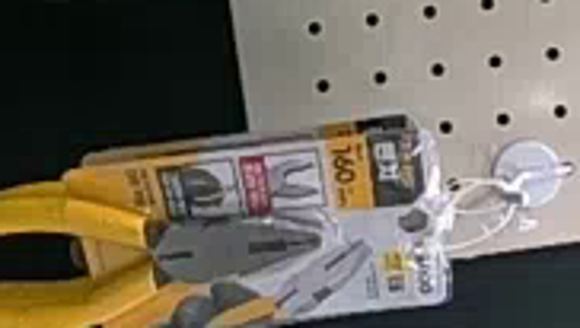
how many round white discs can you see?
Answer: just one
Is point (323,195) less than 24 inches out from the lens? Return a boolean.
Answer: True
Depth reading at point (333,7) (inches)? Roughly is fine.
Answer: 14 inches.
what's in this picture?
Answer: a packaged pair of pliers with yellow handles, in front of a pale board full of small holes.
